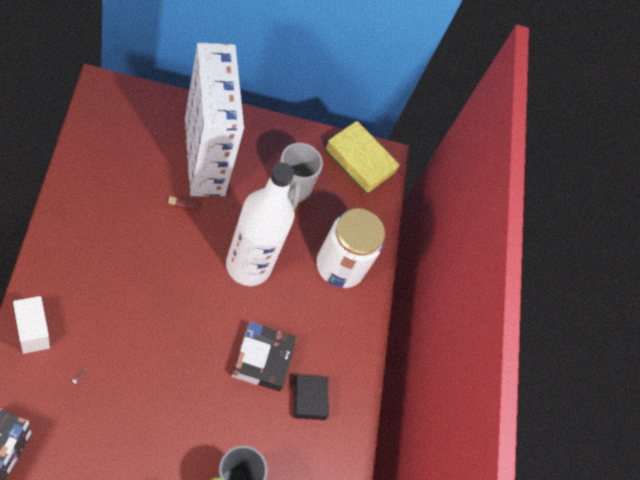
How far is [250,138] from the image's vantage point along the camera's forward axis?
157.7cm

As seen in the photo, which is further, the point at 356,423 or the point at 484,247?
the point at 356,423

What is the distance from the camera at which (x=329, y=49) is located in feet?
5.592

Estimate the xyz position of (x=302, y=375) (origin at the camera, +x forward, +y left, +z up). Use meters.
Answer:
(1.374, 0.027, -0.210)

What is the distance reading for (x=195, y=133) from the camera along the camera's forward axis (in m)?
1.418

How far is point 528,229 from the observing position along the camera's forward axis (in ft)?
9.135

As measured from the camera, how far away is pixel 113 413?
4.290 feet

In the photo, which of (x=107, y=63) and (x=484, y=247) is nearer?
(x=484, y=247)

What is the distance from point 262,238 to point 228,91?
0.778 ft

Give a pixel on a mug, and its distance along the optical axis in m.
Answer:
(302, 167), 1.553 m

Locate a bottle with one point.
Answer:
(262, 229)

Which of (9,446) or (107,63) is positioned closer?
(9,446)

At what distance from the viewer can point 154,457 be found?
4.241 feet

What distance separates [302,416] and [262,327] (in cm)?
15.2

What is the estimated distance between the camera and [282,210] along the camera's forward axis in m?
1.267

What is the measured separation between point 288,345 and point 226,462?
0.712ft

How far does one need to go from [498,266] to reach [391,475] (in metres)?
0.464

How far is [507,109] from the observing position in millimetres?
1303

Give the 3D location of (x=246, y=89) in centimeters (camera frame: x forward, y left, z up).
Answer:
(184.9, 15.4, 31.5)
